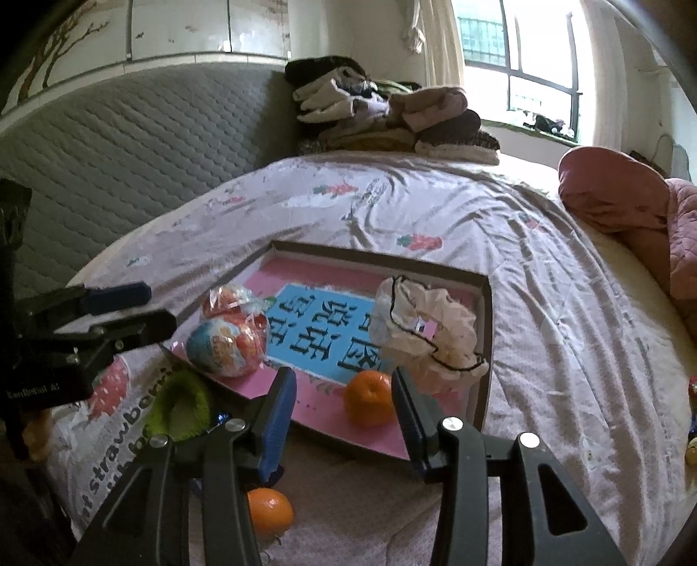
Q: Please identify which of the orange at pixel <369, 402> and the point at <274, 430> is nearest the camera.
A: The point at <274, 430> is closer.
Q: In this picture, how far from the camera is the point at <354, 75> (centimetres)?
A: 101.4 cm or so.
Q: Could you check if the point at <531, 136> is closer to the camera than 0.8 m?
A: no
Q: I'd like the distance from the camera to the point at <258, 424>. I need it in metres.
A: Approximately 0.077 m.
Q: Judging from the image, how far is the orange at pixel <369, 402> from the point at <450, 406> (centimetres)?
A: That's roughly 7.0 cm.
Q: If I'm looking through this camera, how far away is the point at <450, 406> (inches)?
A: About 7.4 in.
